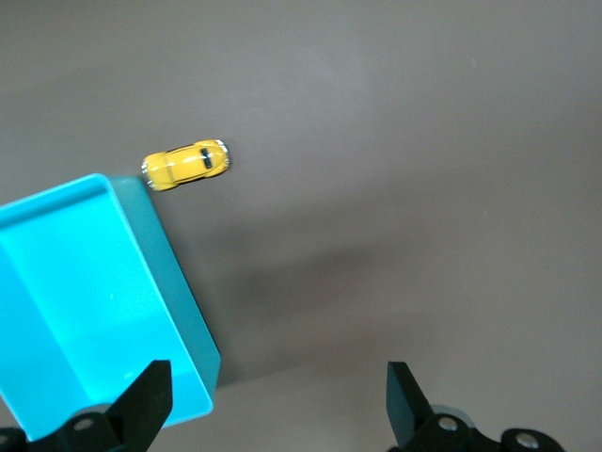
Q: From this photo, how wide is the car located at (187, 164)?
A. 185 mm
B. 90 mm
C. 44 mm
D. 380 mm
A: C
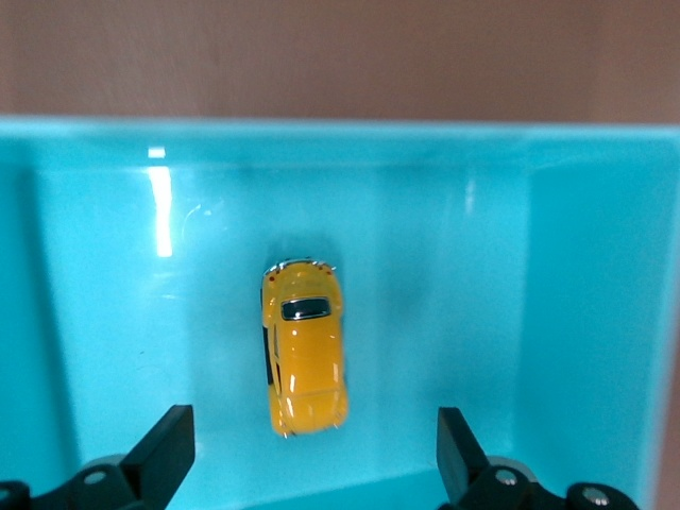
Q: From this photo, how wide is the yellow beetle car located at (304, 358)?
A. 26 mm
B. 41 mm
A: B
